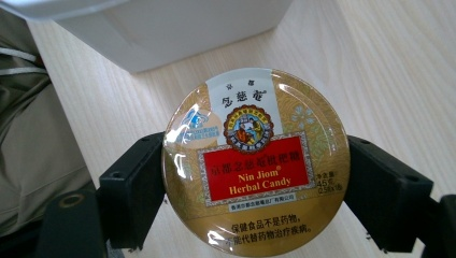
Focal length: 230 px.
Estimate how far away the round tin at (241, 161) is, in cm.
8.2
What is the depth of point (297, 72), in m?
0.228
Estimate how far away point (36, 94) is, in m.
0.308
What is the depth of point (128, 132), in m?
0.217
